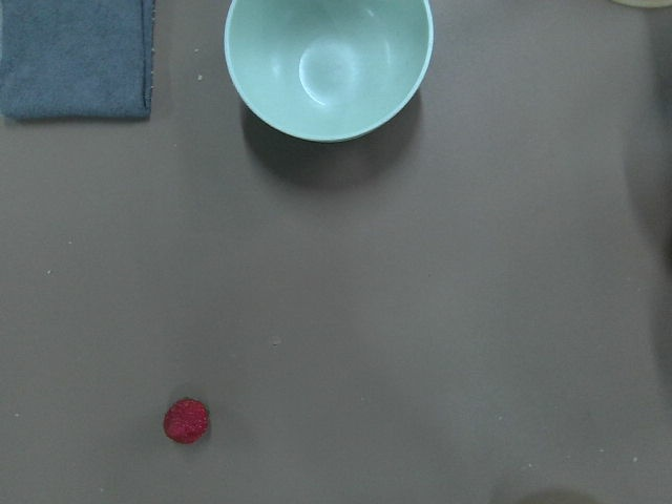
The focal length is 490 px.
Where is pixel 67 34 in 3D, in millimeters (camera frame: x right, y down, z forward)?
(-209, -168, 375)

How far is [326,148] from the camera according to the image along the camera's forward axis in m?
0.37

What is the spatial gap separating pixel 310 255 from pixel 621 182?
0.23 m

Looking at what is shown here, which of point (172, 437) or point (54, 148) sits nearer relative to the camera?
point (172, 437)

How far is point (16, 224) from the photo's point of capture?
38.8cm

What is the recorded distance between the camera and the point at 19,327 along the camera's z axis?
387 mm

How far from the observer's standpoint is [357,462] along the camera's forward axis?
360 mm

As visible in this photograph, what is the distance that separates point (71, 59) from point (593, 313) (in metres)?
0.43

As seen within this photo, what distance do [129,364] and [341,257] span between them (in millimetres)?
185

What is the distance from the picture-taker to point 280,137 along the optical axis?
0.37m

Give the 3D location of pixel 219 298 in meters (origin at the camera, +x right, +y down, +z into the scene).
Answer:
(-0.090, 0.037, 0.372)

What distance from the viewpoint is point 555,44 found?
1.157 ft

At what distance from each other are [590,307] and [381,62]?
23.2 cm

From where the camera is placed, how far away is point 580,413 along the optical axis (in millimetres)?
347

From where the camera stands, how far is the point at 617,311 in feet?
1.13

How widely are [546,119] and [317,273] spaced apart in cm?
20.2

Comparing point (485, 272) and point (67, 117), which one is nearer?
point (485, 272)

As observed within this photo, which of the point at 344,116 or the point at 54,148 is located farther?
the point at 54,148

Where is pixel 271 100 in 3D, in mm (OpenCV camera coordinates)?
(-46, -104, 337)

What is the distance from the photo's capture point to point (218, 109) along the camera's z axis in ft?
1.23

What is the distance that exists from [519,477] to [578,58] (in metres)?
0.31
